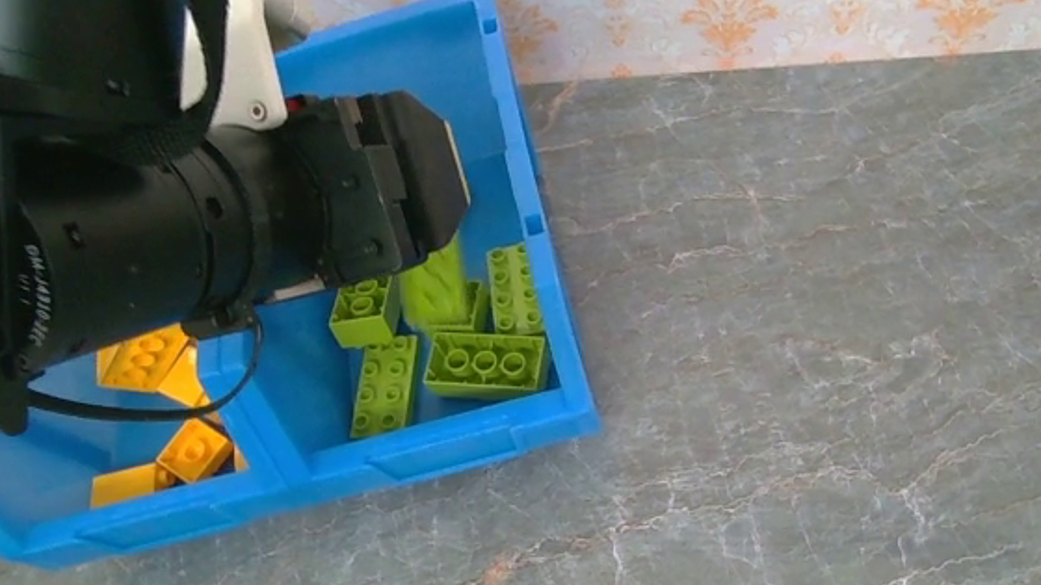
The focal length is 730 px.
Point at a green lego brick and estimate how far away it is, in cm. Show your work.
Position in the image: (382, 407)
Edge pixels: (357, 384), (413, 390)
Span in pixels = √((413 − 357)² + (390 − 384)²) = 56 px
Real span ≈ 3.3 cm
Depth = focal length × real span ÷ span in pixels = 730 × 3.3 ÷ 56 = 43.0 cm
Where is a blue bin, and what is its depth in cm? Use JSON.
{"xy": [435, 49], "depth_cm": 40.8}
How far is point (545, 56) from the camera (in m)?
0.502
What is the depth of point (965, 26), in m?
0.450
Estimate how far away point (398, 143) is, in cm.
26.2
